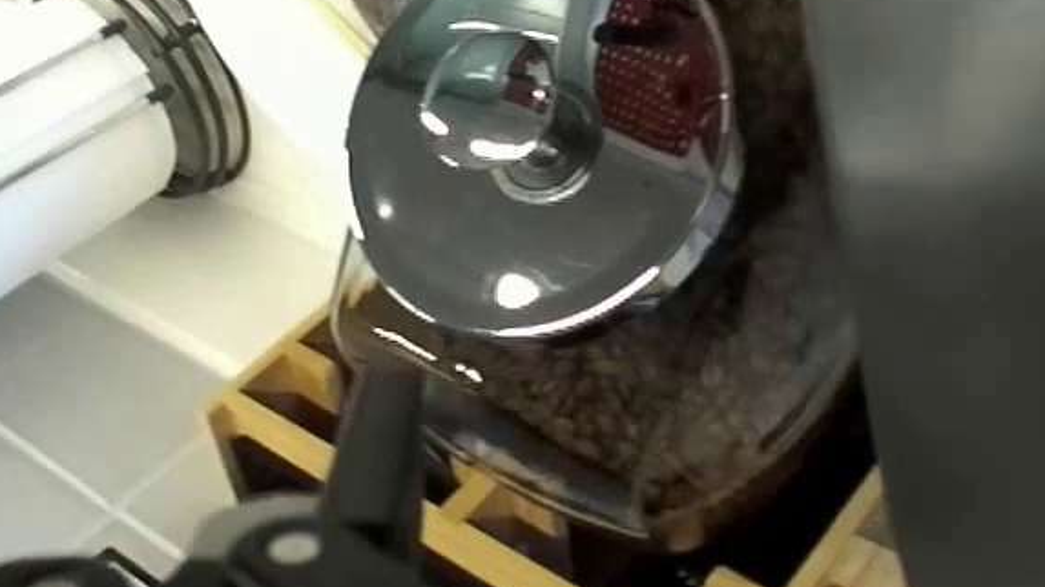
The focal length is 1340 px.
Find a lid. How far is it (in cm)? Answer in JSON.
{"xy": [542, 148], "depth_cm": 39.1}
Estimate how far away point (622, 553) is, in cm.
51.1
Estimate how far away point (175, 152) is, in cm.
79.6
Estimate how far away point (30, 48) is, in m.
0.73
